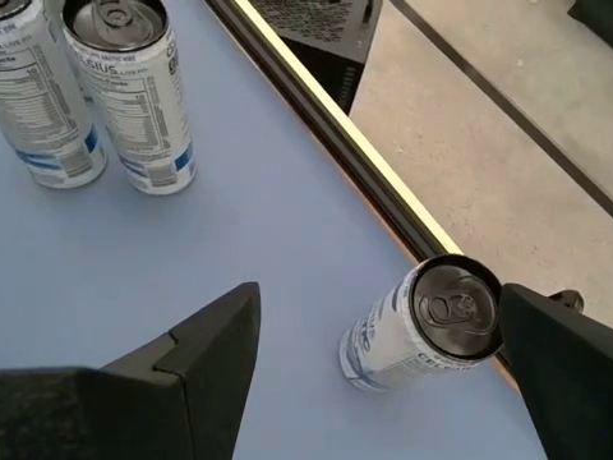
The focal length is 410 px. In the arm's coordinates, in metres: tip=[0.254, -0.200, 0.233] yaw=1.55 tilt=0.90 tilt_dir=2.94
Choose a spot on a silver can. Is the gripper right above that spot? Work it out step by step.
Silver can: at (425, 325)
Going straight down, the gripper lands at: (293, 406)
Gap right in the image ≈ 0.045 m
Gap up in the image ≈ 0.020 m
Image right, in the arm's axes = (cos(yaw), sin(yaw)) = (cos(1.55), sin(1.55)) = (0.021, 1.000)
Image up, in the arm's axes = (-sin(yaw), cos(yaw)) = (-1.000, 0.021)
Move = gap right × image right + gap up × image up = 0.045 × (0.021, 1.000) + 0.020 × (-1.000, 0.021) = (-0.019, 0.045) m
Goal = tip + move = (0.254, -0.200) + (-0.019, 0.045) = (0.235, -0.155) m
Distance to move = √((-0.019)² + 0.045²) = 0.049 m
Lined up (within 0.02 m)? 0.049 ≥ 0.02, so no
